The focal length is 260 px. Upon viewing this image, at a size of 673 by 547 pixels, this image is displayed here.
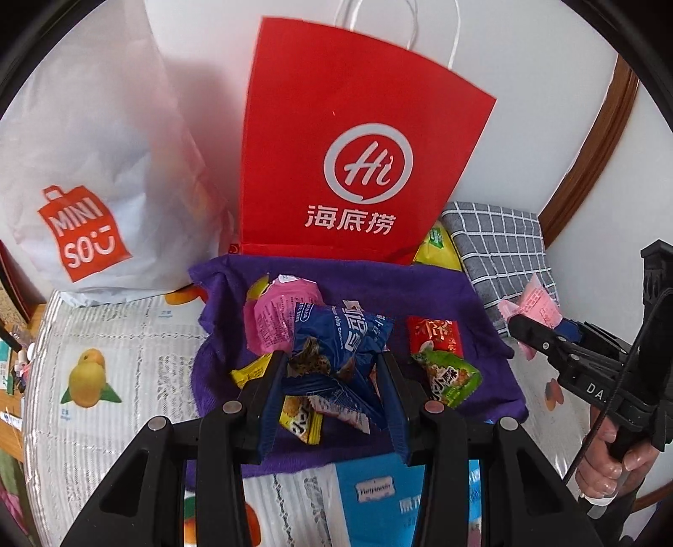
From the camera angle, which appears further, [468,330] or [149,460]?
[468,330]

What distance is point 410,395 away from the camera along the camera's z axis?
78 millimetres

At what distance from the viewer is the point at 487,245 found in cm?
37.3

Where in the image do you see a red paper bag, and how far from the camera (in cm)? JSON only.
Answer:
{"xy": [362, 160], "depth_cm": 20.4}

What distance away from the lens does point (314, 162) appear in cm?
19.8

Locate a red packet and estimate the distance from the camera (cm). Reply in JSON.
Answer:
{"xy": [435, 337], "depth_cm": 27.0}

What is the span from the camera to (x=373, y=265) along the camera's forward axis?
11.98 inches

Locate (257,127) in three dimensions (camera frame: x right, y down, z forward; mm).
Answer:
(-56, -126, 162)

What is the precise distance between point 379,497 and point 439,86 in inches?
12.36

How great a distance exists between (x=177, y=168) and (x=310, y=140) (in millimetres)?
111

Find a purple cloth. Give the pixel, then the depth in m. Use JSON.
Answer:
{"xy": [379, 286], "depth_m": 0.316}

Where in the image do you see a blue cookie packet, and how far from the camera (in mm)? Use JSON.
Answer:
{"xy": [337, 349], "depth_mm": 112}

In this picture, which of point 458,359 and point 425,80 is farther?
point 458,359

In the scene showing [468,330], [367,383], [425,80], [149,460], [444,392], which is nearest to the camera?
[149,460]

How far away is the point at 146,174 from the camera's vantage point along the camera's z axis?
0.441ft

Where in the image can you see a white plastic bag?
(84, 177)

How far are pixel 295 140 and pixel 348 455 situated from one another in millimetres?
244

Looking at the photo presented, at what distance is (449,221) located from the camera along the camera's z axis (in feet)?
1.175

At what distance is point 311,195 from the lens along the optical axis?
22.6 centimetres

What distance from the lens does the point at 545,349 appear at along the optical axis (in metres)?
0.129

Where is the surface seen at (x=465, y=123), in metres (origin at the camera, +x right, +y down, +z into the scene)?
(0.128, -0.161, 0.183)

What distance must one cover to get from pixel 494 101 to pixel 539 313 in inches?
8.07

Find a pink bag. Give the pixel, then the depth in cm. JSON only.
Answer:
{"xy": [274, 320], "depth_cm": 20.1}
